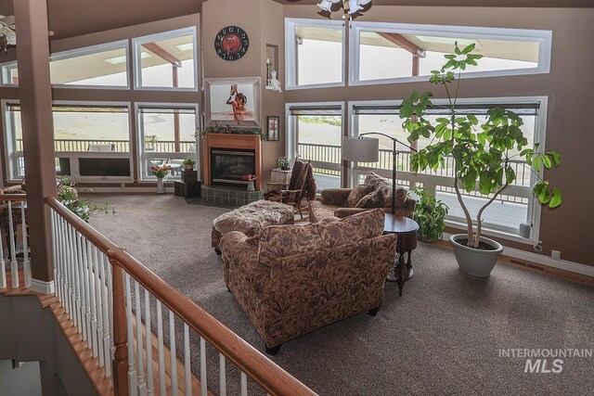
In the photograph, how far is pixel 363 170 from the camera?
7105mm

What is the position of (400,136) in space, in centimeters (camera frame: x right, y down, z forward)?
(165, -98, 658)

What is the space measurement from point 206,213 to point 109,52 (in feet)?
15.2

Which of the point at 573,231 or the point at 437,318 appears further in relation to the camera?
the point at 573,231

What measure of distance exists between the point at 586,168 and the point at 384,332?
10.1 feet

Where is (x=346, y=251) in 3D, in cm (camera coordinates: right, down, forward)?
(37, 40, 306)

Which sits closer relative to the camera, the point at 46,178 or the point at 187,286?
the point at 46,178

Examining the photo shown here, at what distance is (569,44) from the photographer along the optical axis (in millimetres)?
4535

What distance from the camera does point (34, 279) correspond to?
3.55m

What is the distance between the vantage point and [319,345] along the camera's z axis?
10.2ft

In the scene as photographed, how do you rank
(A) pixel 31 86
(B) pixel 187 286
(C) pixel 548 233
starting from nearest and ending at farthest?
(A) pixel 31 86 → (B) pixel 187 286 → (C) pixel 548 233

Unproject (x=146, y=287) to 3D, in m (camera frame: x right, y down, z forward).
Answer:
(-0.63, 0.37, 1.72)

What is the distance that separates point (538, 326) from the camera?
343cm

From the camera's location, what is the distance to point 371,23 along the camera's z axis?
6609mm

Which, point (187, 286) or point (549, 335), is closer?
point (549, 335)

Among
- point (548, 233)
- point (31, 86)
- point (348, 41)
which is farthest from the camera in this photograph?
point (348, 41)

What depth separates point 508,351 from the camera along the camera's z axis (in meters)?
3.06

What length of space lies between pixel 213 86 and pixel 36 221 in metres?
5.06

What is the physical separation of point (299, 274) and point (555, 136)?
145 inches

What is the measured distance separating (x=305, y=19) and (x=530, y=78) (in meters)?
4.19

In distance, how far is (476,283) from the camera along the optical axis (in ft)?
14.3

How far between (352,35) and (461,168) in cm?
366

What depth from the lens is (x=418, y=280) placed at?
4.39 meters
